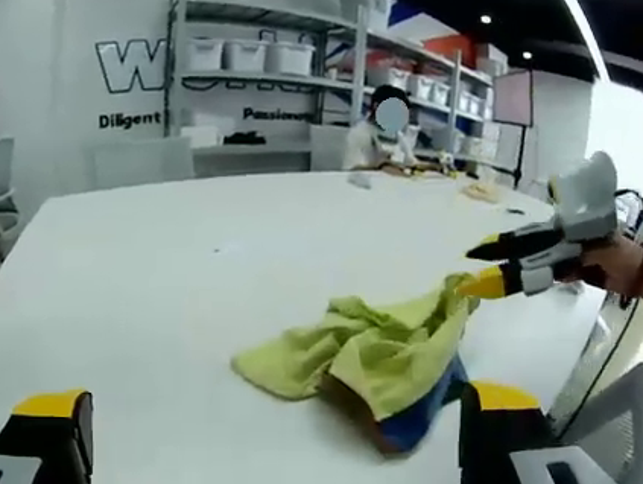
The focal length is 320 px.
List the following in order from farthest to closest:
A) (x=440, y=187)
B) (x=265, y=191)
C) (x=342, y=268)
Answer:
(x=440, y=187), (x=265, y=191), (x=342, y=268)

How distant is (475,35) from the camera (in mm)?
4055

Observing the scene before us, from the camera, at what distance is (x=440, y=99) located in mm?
3300

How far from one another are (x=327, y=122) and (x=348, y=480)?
3264 mm

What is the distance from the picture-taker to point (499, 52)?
13.558ft

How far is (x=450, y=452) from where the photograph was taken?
0.886 feet

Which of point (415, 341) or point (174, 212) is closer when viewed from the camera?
point (415, 341)

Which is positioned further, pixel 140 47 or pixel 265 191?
pixel 140 47

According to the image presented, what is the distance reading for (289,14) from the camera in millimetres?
2123

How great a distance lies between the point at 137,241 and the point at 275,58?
1.997 m

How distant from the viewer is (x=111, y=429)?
0.231 metres

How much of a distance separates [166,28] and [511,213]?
2.778 meters

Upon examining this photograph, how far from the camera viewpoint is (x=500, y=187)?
5.713 feet

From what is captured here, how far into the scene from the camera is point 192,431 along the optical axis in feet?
0.853

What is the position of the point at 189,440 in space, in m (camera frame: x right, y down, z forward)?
(-0.120, 0.194, 0.250)

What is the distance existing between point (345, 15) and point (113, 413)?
10.881ft

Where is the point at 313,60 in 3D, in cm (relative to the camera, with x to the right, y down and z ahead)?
(-1.5, -183.7, 291.4)

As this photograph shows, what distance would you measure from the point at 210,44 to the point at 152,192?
1.536 m

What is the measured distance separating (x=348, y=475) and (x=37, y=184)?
9.355ft

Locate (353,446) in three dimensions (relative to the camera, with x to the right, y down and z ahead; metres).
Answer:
(0.040, 0.202, 0.275)

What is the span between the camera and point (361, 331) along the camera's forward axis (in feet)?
1.169

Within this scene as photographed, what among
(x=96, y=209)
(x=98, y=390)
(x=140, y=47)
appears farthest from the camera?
(x=140, y=47)

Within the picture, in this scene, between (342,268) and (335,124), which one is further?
(335,124)
